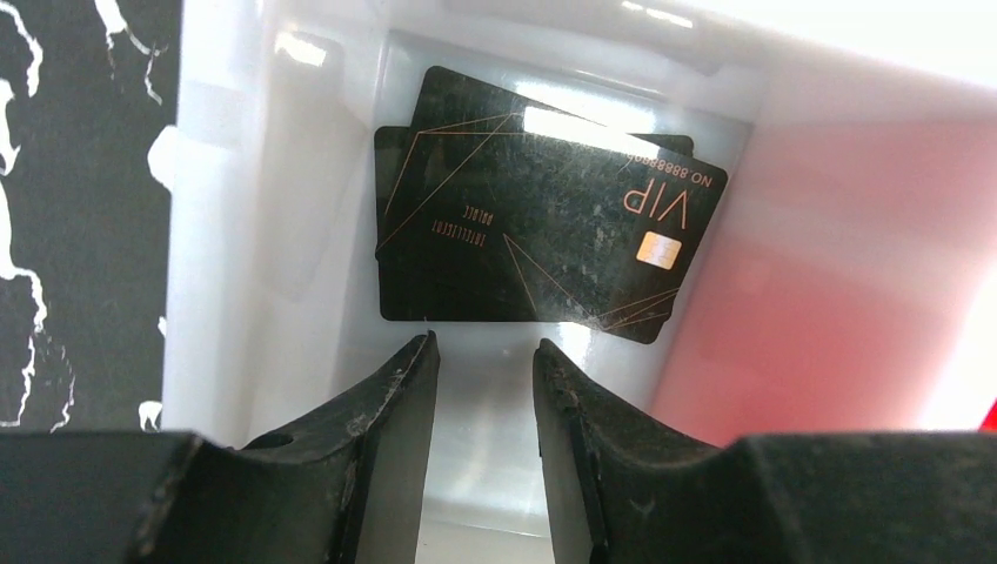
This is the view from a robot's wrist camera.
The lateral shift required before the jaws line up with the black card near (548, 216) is 2 centimetres right.
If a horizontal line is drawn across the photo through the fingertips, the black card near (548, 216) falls above it.
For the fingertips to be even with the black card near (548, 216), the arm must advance 2 centimetres.
